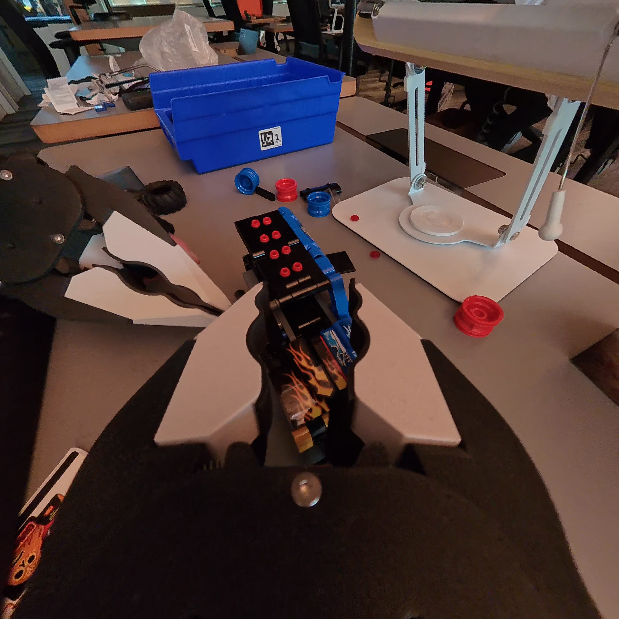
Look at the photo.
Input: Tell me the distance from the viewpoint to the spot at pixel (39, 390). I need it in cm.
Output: 19.7 cm.
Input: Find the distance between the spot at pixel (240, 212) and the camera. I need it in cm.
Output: 35.5 cm.
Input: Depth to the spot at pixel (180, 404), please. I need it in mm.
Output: 69 mm.
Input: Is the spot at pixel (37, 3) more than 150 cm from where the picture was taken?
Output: Yes.
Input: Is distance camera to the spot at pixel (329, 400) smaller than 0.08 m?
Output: No.
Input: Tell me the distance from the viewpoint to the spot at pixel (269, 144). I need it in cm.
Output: 45.0 cm.
